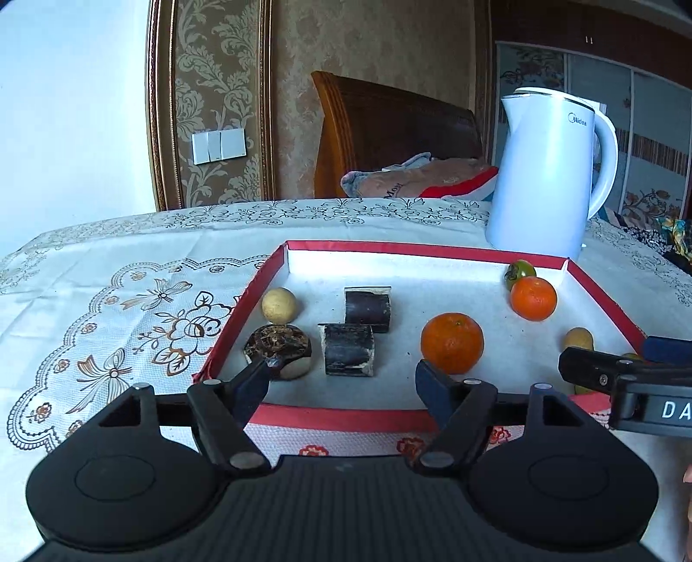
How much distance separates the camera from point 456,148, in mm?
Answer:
1919
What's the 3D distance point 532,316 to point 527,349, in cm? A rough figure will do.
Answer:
4
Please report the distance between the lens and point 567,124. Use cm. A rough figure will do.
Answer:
29
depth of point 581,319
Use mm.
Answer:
254
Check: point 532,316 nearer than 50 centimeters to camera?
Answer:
yes
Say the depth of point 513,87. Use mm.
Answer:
2666
